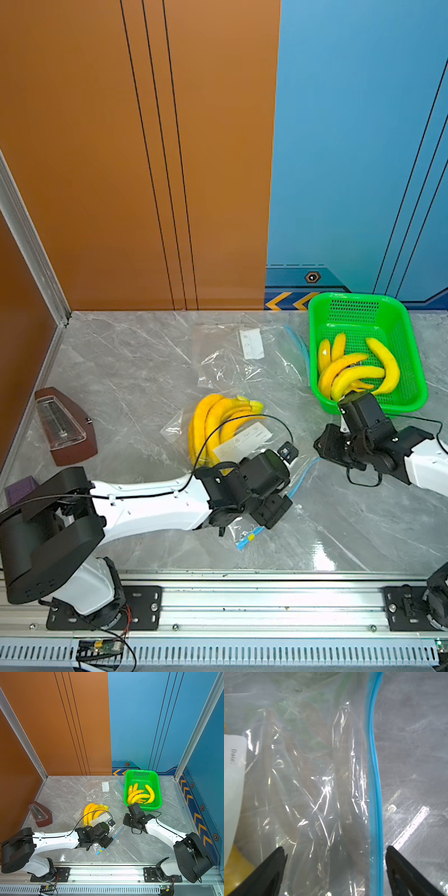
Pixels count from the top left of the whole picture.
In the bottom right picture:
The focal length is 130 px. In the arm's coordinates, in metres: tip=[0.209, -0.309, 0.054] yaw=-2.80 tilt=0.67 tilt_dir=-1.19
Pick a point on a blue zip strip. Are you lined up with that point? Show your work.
Blue zip strip: at (373, 780)
Spot straight below the gripper: (337, 840)
Offset right in the image ≈ 0.042 m
Offset up in the image ≈ 0.061 m
Image right, in the arm's axes = (cos(yaw), sin(yaw)) = (cos(-2.80), sin(-2.80)) = (-0.942, -0.335)
Image up, in the arm's axes = (-sin(yaw), cos(yaw)) = (0.335, -0.942)
Move = offset right × image right + offset up × image up = 0.042 × (-0.942, -0.335) + 0.061 × (0.335, -0.942) = (-0.019, -0.072) m
Target = tip + move = (0.209, -0.309) + (-0.019, -0.072) = (0.190, -0.381) m
Length of the move = √((-0.019)² + (-0.072)²) = 0.074 m
Lined up (within 0.02 m)? 0.074 ≥ 0.02, so no
